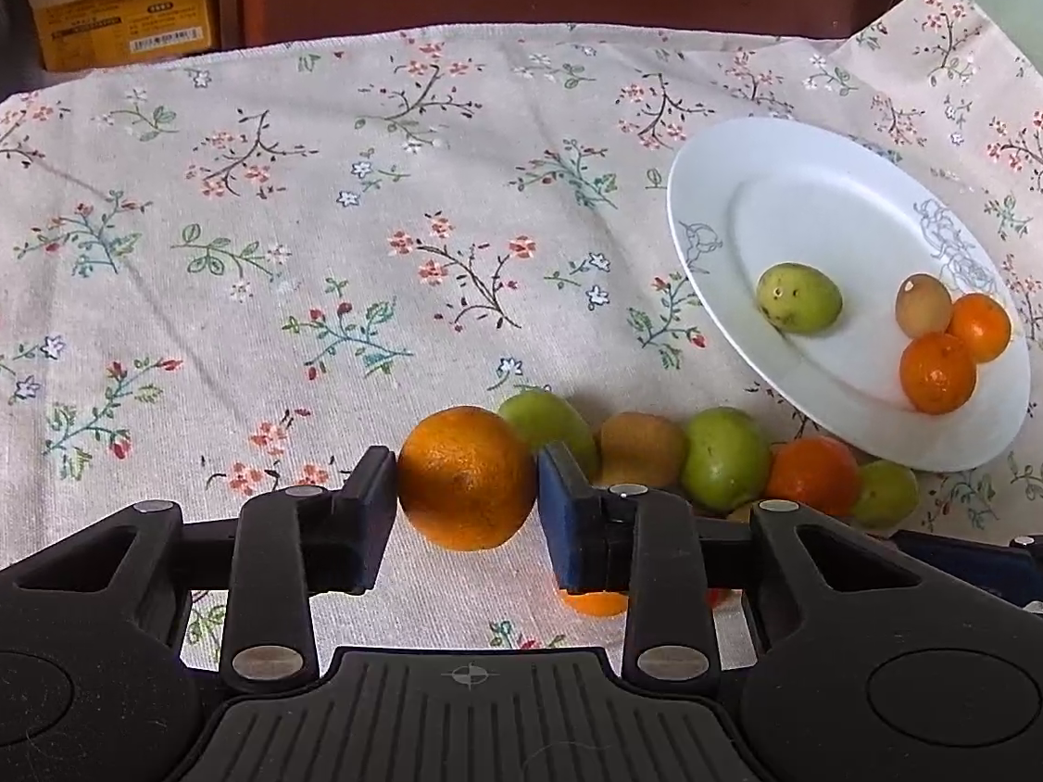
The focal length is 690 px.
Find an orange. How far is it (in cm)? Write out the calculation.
Position in the image: (467, 477)
Opposite edges: (464, 406), (469, 551)
Span in pixels = sqrt((469 - 464)**2 + (551 - 406)**2) = 145 px
Physical span ~ 3.2 cm
Distance = focal length * physical span / span in pixels = 690 * 3.2 / 145 = 15.2 cm
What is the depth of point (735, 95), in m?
0.374
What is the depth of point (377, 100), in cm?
31.7
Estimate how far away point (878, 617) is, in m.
0.059
